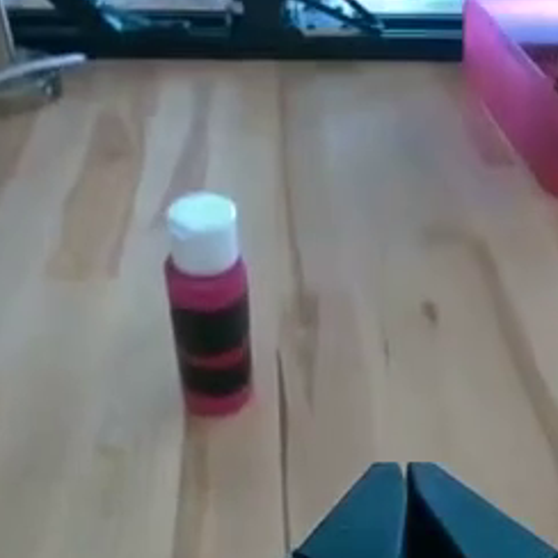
The bottle at [206, 280] — how wide is it in reality? Measure in cm. 3.1 cm or so.
What's the minimum gripper opening that fits around the white cap at [202, 211]? Measure in cm. Probably around 2.5 cm.
The bottle at [206, 280] is how far from the camera? Measure in cm. That's 29.2 cm.
Estimate how far the white cap at [202, 211] lies from the bottle at [206, 280] in the physical scene. Measure in cm. It comes to 2.6 cm.
Give me the range from the camera to the white cap at [202, 211]. Measure in cm. The camera is 28.8 cm from the white cap at [202, 211].
